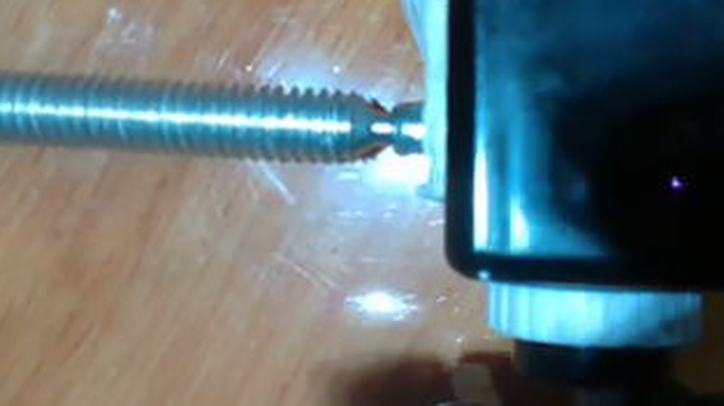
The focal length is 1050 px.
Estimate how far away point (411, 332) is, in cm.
22.6
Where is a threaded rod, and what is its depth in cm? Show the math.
Position in the image: (230, 121)
Edges: (24, 143), (28, 76)
Span in pixels = √((28 - 24)² + (143 - 76)²) = 67 px
Real span ≈ 1.3 cm
Depth = focal length × real span / span in pixels = 1050 × 1.3 / 67 = 20.4 cm
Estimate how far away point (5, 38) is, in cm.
23.5
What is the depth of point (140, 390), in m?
0.231
